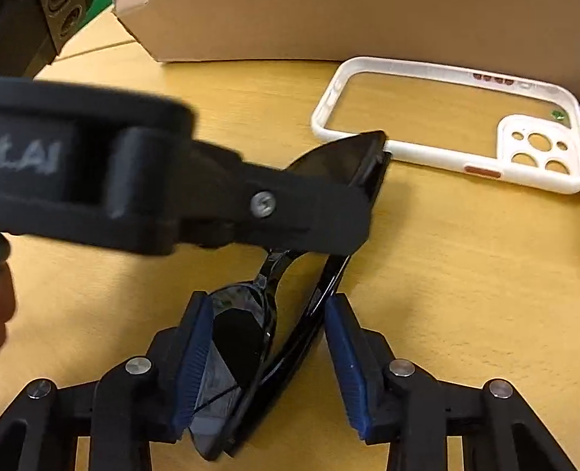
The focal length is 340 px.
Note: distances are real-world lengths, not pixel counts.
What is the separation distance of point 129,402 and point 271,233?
0.170 ft

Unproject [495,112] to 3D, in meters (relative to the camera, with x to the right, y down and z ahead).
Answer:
(0.117, -0.066, 0.158)

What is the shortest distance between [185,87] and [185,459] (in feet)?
0.85

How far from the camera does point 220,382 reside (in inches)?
4.29

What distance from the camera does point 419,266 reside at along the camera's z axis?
13.4 cm

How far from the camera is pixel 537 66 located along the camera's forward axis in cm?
14.0

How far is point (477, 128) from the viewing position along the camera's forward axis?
15.7 cm

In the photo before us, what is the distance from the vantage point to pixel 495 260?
12.5 cm

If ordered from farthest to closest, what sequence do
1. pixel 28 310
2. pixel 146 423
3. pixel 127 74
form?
pixel 127 74 > pixel 28 310 > pixel 146 423

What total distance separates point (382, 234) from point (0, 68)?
0.15 m

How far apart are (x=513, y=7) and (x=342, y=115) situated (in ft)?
0.39

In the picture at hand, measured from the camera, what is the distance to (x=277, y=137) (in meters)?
0.19

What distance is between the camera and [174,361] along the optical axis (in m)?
0.08

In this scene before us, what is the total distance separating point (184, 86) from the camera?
25.4 cm

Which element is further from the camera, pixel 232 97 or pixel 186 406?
pixel 232 97

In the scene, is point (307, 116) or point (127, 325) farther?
point (307, 116)

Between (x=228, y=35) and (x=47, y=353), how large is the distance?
248 mm

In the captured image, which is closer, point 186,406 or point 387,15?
point 186,406

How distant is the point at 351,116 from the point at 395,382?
150 mm

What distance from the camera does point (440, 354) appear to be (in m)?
0.11

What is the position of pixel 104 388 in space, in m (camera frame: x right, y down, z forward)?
(-0.042, 0.036, 0.065)

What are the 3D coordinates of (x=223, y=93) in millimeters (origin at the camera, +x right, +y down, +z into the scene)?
(-48, -103, 230)

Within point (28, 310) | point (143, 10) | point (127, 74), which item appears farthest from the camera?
point (127, 74)
